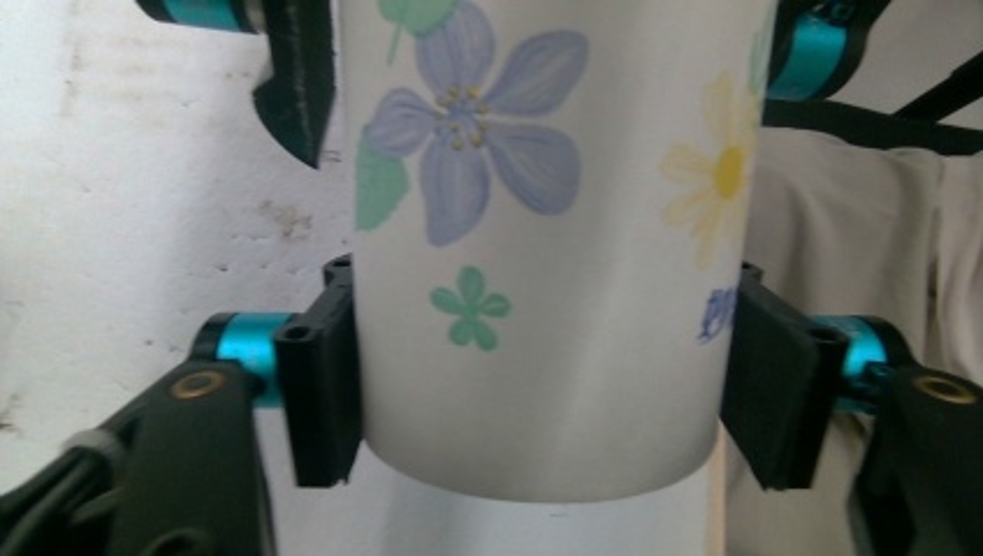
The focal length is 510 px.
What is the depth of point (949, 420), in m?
0.06
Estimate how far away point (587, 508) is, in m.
0.20
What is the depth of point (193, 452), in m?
0.05
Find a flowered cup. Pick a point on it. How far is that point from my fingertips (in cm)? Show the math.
Where the fingertips would meet: at (534, 310), depth ≈ 11.4 cm
Flowered cup: at (550, 116), depth ≈ 4.5 cm
Ahead = object depth − fingertip depth = 4.5 − 11.4 = -6.9 cm
Right of the fingertips ≈ -0.4 cm
Down from the fingertips ≈ -2.2 cm
Distance = √(ahead² + right² + down²) = √((-6.9)² + (-0.4)² + (-2.2)²) = 7.3 cm
